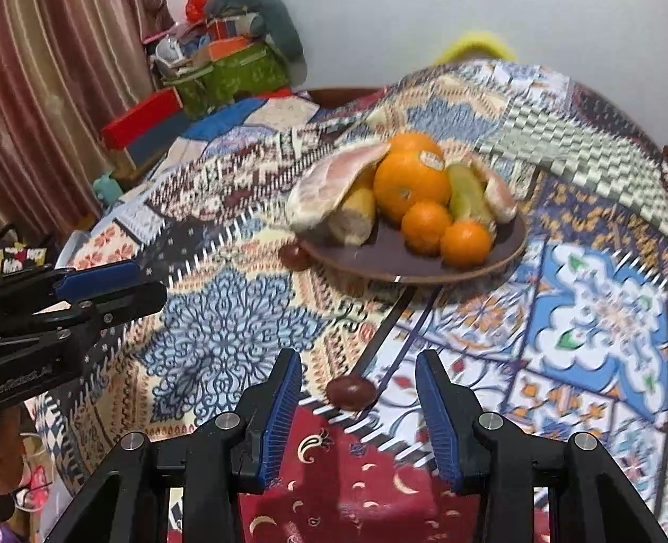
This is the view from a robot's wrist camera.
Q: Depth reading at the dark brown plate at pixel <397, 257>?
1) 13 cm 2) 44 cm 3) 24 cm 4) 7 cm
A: 3
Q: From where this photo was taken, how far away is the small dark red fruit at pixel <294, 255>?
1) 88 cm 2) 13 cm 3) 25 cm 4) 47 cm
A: 3
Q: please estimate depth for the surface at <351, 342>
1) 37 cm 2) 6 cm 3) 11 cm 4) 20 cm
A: 4
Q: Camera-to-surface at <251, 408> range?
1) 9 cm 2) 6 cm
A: 1
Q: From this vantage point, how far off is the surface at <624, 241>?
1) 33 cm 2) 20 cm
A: 2
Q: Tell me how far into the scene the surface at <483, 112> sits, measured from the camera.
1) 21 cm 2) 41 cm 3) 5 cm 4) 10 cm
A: 2
